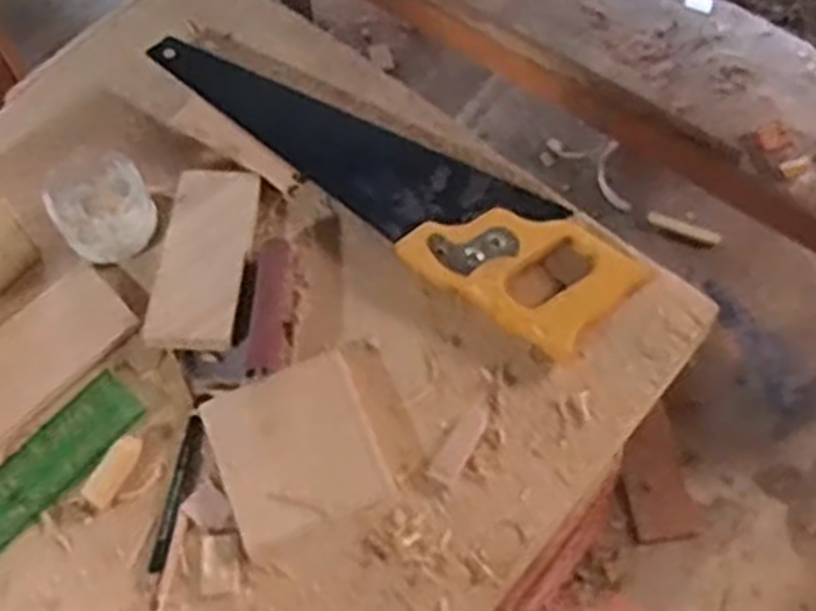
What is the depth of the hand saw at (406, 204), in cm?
74.3
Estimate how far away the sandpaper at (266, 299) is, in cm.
67.8
